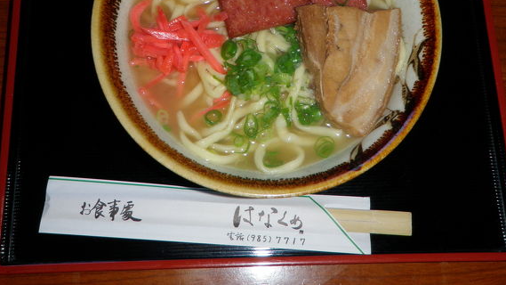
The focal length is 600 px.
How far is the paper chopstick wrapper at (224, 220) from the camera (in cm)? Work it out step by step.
Edge pixels: (43, 204), (412, 229)
Real size: about 22.1 cm
Size in the image = sqrt((412 - 43)^2 + (229 - 204)^2) = 370 px
Distance = focal length * real size / size in the image = 600 * 22.1 / 370 = 35.8 cm
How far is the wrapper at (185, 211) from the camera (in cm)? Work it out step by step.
Edge pixels: (43, 213), (371, 236)
Real size: about 19.6 cm
Size in the image = sqrt((371 - 43)^2 + (236 - 213)^2) = 329 px
Distance = focal length * real size / size in the image = 600 * 19.6 / 329 = 35.7 cm
